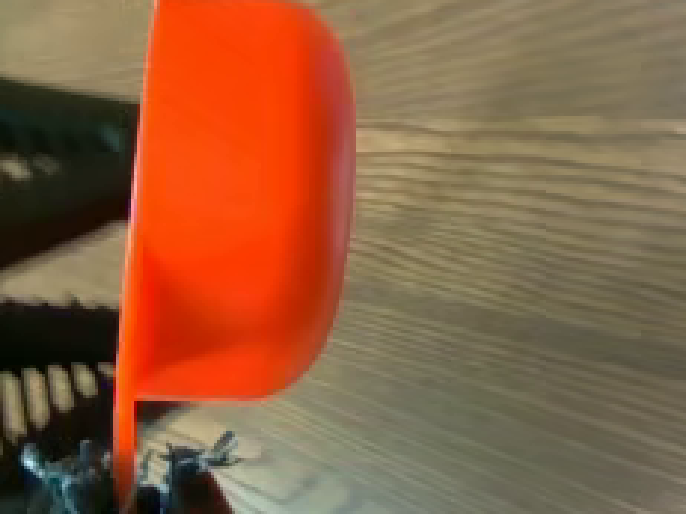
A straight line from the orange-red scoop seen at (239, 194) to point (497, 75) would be 304 mm long.
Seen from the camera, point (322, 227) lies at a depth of 100 mm.
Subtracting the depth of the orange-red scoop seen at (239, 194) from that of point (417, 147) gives 323 mm.
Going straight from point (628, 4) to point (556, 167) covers 61 mm.
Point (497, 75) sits 384 mm from the camera.
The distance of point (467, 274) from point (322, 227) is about 299 mm.
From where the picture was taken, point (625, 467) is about 343 mm away.
